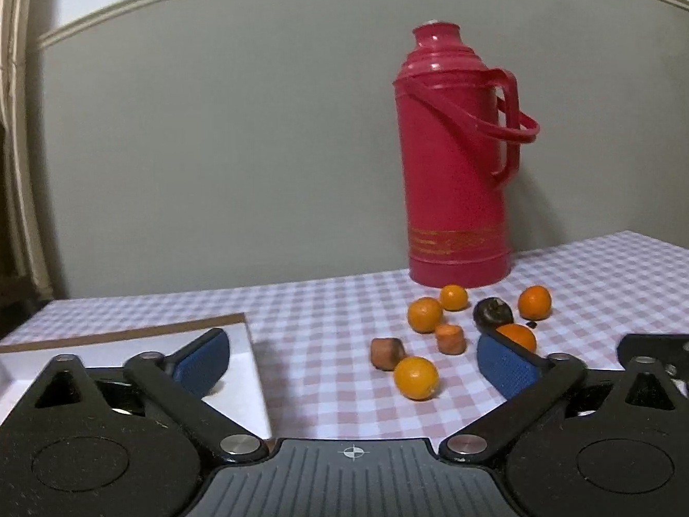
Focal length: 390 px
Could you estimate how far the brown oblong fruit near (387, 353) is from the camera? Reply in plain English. It's about 12.6in away.
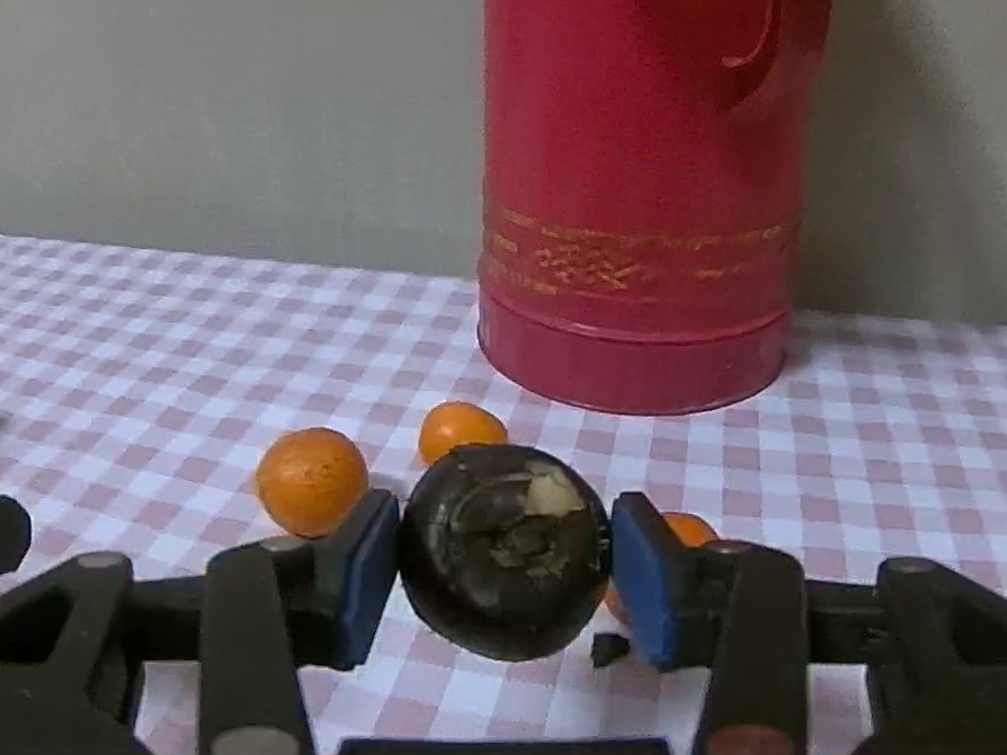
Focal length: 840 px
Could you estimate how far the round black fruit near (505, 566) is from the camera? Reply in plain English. It's about 4.9in away.
